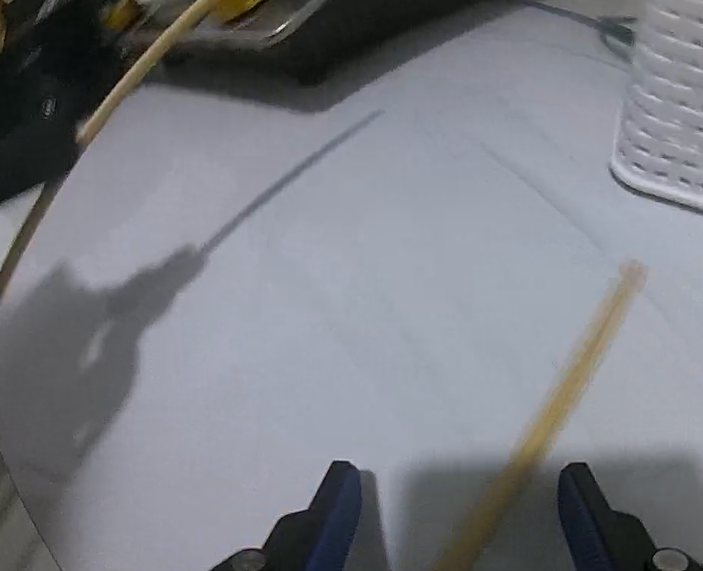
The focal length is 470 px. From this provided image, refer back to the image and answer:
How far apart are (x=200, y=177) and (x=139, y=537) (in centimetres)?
19.1

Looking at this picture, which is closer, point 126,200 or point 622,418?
point 622,418

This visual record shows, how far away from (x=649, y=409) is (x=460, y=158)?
0.14m

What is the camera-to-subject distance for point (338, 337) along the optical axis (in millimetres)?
162

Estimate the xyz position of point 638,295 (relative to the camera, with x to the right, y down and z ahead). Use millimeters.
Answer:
(103, 1, 145)

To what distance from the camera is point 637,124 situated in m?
0.16

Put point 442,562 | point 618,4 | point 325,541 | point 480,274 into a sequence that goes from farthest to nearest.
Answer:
point 618,4 → point 480,274 → point 442,562 → point 325,541

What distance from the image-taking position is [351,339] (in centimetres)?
16.0

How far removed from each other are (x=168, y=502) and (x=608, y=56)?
374 mm

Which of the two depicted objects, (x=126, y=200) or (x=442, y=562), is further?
(x=126, y=200)

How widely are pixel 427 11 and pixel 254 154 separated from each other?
0.660ft

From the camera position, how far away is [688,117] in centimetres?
14.0

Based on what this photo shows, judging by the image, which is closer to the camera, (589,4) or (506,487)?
(506,487)

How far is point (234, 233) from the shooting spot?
213 mm

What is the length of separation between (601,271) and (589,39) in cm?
26.4

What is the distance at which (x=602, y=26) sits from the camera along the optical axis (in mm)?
311

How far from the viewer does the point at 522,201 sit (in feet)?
0.61

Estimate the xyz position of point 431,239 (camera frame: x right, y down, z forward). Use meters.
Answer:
(0.031, -0.018, 0.182)

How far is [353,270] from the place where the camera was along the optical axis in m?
0.18

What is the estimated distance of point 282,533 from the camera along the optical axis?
0.09 metres

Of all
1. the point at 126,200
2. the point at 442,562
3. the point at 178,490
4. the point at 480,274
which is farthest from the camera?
the point at 126,200

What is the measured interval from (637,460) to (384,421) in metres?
0.08

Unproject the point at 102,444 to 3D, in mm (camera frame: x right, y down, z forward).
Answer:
(-101, 56, 157)
